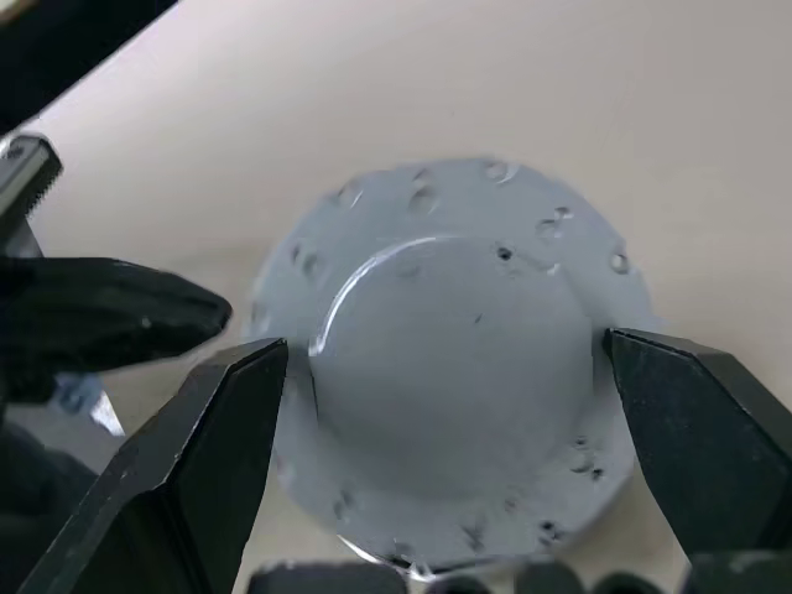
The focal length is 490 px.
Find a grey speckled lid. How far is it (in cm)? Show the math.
Position in the image: (459, 308)
Opposite edges: (416, 163), (502, 561)
Apparent size = sqrt((502 - 416)**2 + (561 - 163)**2) = 407 px
Physical size ~ 7.9 cm
Depth = focal length * physical size / apparent size = 490 * 7.9 / 407 = 9.5 cm
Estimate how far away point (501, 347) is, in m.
0.097
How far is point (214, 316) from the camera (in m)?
0.148
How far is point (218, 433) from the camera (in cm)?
6.8
